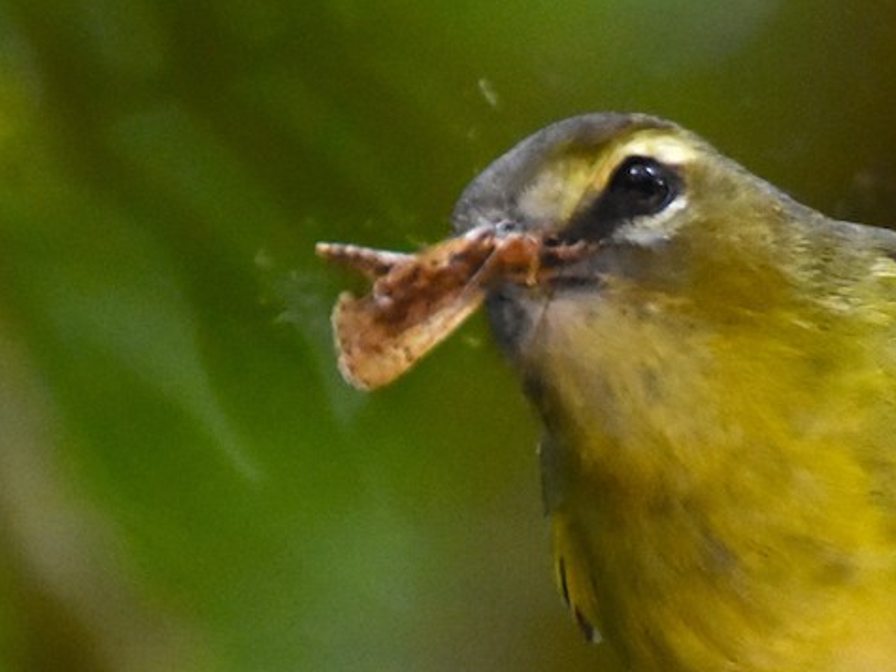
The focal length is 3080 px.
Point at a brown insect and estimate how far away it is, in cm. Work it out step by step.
Pixel: (425, 295)
Edge pixels: (334, 340), (581, 246)
Apparent span = √((581 - 334)² + (340 - 246)²) = 264 px
Physical span ≈ 2.0 cm
Depth = focal length × physical span / apparent span = 3080 × 2.0 / 264 = 23.3 cm
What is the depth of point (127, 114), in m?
0.275
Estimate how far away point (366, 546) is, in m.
0.302
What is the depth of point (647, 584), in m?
0.273
